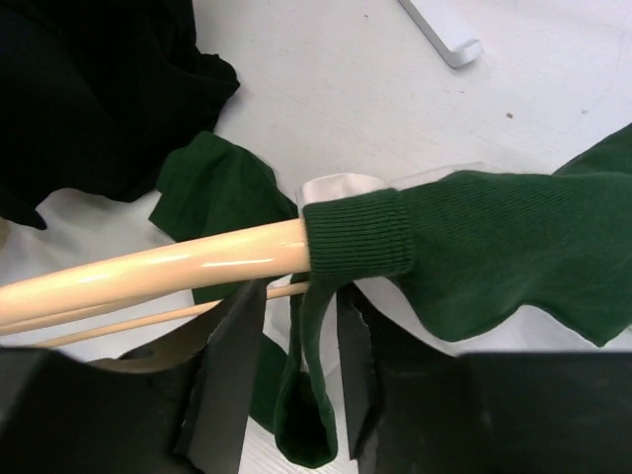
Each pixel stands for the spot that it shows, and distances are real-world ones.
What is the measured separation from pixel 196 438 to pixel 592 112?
479 millimetres

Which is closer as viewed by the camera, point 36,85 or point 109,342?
point 36,85

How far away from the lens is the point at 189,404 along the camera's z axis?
0.06m

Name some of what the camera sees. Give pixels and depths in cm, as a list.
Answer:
- ribbed green collar (360,237): 11.5 cm

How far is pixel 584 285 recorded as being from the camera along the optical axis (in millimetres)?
169

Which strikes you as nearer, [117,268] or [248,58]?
[117,268]

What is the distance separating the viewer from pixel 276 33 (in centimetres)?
47.1

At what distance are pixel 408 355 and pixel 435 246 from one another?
0.06 metres

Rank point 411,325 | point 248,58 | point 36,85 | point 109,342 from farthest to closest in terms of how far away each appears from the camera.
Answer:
point 248,58 → point 109,342 → point 411,325 → point 36,85

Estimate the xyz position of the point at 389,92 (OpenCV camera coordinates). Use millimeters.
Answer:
(81, -167, 429)

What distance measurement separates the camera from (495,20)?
440mm

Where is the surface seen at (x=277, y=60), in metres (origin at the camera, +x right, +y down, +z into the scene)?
(-0.046, -0.217, 0.459)

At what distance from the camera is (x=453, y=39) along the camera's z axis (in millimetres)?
414

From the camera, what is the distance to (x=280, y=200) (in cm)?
39.5

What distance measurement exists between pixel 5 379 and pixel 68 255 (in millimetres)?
454

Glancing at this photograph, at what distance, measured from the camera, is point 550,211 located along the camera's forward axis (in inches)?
5.06

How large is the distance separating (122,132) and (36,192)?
9.6 cm

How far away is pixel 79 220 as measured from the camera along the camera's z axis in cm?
42.7
